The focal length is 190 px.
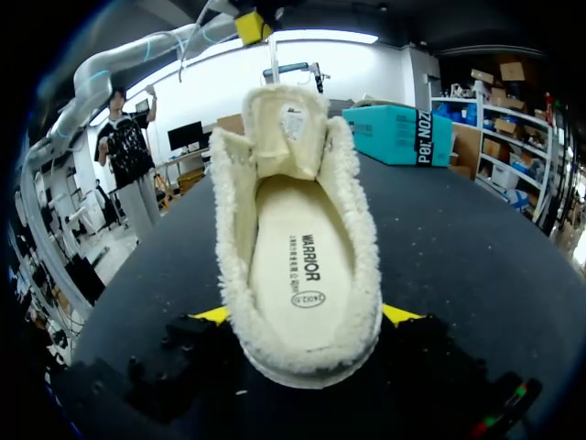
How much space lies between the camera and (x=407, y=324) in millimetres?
72

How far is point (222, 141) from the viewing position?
0.342 feet

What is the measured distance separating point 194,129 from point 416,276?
3467 millimetres

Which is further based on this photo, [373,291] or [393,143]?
[393,143]

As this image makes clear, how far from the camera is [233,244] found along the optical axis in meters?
0.089

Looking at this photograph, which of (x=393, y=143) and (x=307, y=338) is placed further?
(x=393, y=143)

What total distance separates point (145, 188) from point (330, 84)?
10.383 feet

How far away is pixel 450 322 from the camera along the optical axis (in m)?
0.088

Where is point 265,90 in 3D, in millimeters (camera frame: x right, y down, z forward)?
(-29, -107, 112)

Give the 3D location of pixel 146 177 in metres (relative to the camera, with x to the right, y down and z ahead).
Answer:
(-1.428, -0.510, 1.226)

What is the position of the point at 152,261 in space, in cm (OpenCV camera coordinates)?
(-17.7, 3.2, 17.0)

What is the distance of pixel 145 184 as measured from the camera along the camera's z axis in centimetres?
124.4

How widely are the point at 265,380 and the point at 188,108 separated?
3.785m

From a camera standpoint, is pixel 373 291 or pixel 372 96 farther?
pixel 372 96

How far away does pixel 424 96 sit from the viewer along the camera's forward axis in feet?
8.639

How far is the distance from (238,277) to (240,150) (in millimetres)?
91

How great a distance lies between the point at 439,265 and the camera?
0.132 m

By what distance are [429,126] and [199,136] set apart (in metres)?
3.303

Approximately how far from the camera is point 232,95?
243.4cm

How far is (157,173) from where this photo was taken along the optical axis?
2.294 metres

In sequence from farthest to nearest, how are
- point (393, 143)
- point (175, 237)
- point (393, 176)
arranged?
point (393, 143)
point (393, 176)
point (175, 237)

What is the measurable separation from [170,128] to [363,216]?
384.5cm

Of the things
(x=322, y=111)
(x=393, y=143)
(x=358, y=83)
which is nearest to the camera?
(x=322, y=111)
